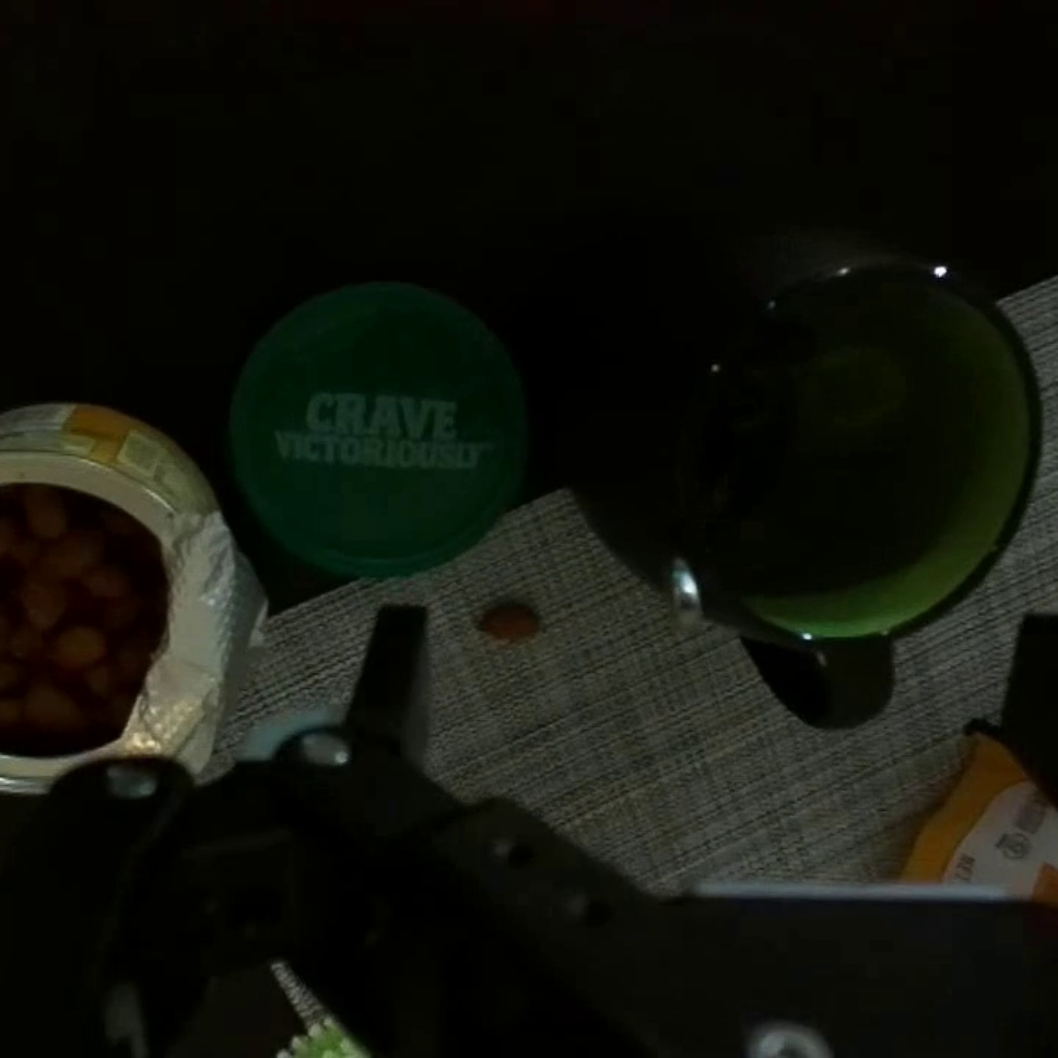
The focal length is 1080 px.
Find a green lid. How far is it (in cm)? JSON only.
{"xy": [378, 406], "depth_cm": 30.7}
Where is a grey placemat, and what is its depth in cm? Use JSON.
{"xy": [613, 722], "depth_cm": 36.0}
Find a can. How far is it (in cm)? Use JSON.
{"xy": [71, 445], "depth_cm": 24.9}
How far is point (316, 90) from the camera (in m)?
0.285
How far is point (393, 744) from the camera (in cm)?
12.3
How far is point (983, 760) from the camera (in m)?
0.389
